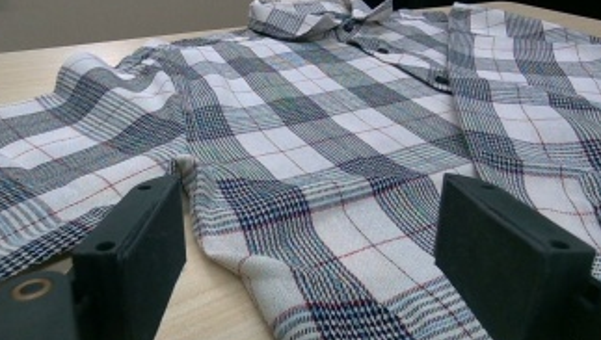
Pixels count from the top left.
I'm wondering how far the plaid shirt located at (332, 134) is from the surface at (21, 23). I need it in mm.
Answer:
1477 mm
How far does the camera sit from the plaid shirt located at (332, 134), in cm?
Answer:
26.8 cm
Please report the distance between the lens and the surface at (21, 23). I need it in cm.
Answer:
129.2 cm
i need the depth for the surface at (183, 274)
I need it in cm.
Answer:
16.5 cm
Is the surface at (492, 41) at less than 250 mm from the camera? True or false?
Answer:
false
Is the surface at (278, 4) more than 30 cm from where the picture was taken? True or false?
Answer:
true
